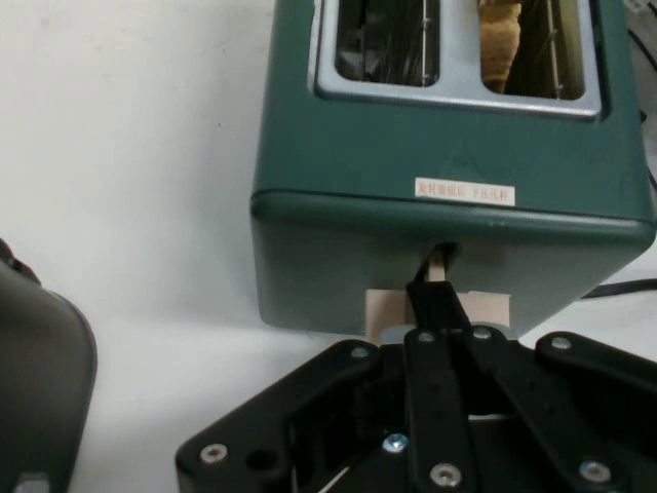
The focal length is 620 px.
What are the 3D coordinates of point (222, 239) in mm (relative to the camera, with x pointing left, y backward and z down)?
(63, -363, -3)

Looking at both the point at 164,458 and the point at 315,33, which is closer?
the point at 315,33

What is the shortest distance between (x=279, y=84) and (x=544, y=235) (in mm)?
100

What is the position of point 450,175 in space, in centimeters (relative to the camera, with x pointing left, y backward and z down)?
(-3.9, -20.0, -2.3)

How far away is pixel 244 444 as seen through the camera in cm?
11.3

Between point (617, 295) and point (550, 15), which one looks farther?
point (617, 295)

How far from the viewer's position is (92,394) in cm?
32.6

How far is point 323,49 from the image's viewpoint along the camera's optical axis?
21.3cm

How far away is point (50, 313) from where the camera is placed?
0.272m

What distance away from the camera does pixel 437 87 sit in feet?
0.691

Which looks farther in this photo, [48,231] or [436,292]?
[48,231]

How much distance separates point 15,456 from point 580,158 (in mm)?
235

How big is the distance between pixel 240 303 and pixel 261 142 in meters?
0.161

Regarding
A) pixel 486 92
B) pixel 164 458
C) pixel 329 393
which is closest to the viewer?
pixel 329 393

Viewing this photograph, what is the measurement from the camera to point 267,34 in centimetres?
41.9

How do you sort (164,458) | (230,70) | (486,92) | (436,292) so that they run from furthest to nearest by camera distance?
(230,70)
(164,458)
(486,92)
(436,292)

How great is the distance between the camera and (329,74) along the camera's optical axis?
210mm

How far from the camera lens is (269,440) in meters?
0.114

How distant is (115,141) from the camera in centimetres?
38.1

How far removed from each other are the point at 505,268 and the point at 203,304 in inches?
7.31

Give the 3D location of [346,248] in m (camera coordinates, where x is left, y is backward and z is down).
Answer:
(-0.006, -0.214, 0.001)

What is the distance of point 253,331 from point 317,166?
0.167m

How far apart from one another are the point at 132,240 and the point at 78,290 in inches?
1.56
